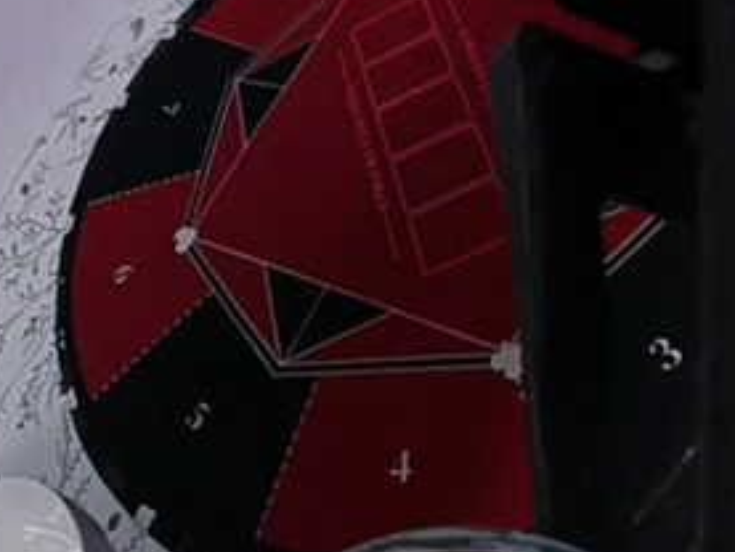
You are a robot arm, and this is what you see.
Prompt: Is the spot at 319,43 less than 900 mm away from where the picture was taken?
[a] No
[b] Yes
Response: b

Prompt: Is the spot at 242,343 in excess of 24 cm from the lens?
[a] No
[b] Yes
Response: b

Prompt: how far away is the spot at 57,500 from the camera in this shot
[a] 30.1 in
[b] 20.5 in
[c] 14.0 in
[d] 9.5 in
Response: c

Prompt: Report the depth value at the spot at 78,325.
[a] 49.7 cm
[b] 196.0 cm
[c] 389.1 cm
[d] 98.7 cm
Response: a

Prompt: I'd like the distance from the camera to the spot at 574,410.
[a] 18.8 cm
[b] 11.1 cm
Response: b

